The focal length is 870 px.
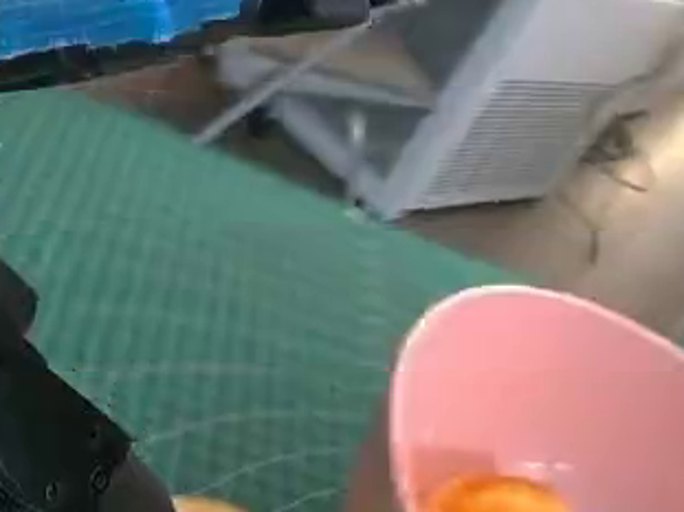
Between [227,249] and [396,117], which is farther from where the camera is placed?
[396,117]

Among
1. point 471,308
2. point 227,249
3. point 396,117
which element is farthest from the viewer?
point 396,117

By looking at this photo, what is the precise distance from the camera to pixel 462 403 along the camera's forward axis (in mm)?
316

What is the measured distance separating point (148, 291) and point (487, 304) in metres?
0.14

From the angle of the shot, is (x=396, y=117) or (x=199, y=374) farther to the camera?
(x=396, y=117)

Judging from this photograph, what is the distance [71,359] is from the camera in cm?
31.2

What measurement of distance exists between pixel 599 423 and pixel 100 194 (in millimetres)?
227

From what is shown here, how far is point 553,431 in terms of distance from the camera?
0.34m

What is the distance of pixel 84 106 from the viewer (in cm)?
42.6

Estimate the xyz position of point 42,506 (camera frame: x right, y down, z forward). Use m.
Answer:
(-0.032, 0.027, 0.093)

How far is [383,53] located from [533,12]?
0.858 feet

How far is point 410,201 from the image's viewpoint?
1.69m

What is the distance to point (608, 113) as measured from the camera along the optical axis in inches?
82.11

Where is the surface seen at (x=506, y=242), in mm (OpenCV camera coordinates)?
(354, -32, 1934)

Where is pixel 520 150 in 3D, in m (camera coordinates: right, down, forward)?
(0.378, -0.229, 1.886)

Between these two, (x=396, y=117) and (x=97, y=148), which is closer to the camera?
(x=97, y=148)

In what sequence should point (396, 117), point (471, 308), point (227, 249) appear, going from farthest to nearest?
point (396, 117) > point (227, 249) > point (471, 308)

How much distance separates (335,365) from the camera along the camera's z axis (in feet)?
1.27

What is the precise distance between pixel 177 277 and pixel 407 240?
0.16m

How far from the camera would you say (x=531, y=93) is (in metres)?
1.72

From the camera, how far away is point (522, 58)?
1.57 meters

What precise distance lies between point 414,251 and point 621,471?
17.9 centimetres

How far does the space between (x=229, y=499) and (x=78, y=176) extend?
0.17 metres
